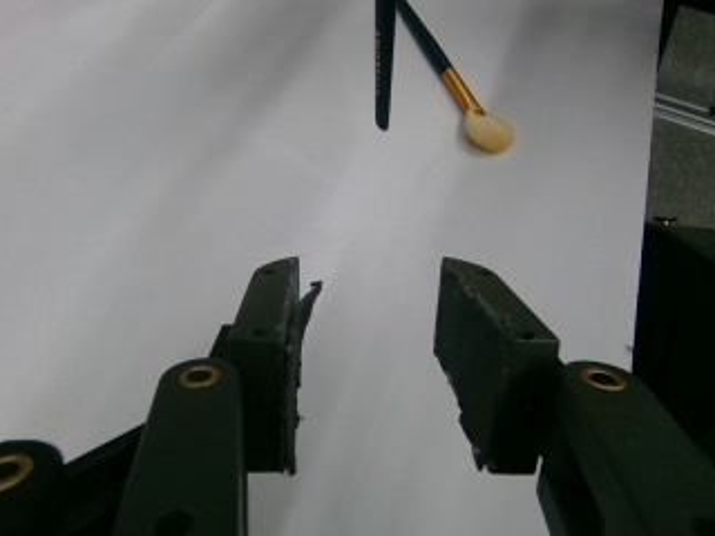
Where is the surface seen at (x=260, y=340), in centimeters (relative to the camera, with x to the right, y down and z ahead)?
(-1.5, 1.1, 7.4)

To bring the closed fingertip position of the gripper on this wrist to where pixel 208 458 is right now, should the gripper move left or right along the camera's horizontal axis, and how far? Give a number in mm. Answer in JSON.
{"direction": "left", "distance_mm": 20}

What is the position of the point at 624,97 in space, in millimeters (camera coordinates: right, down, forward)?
(144, -93, 270)

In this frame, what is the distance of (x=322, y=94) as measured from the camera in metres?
0.249

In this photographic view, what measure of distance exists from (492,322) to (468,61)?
0.761ft

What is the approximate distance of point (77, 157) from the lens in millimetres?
213

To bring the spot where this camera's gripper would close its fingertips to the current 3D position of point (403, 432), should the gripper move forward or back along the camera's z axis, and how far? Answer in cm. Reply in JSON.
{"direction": "forward", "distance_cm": 5.5}

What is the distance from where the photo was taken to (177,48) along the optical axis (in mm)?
256

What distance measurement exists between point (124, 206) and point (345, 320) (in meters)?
0.108

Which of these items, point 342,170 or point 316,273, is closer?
point 316,273

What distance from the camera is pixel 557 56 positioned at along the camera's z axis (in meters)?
0.282

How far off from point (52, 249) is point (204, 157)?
2.97 inches

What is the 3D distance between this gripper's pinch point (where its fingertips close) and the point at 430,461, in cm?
8.0

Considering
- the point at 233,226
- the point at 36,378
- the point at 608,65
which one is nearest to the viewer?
the point at 36,378

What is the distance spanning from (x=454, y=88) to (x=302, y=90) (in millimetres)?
78

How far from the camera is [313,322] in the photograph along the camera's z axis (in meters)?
0.186

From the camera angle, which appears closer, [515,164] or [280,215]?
[280,215]

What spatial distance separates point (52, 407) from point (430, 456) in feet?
0.429

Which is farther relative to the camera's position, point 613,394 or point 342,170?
point 342,170

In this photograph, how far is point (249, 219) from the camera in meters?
0.206

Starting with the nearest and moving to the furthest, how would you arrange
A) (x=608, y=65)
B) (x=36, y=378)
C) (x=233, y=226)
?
(x=36, y=378), (x=233, y=226), (x=608, y=65)

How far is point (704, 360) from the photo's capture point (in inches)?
11.84

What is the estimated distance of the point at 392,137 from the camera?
23.9cm

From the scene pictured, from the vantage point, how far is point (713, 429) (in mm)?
285

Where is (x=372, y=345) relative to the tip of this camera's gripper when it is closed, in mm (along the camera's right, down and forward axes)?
(2, 22, 70)

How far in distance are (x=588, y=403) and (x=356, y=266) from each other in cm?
13.8

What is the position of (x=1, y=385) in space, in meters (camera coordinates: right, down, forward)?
(-0.125, 0.041, 0.162)
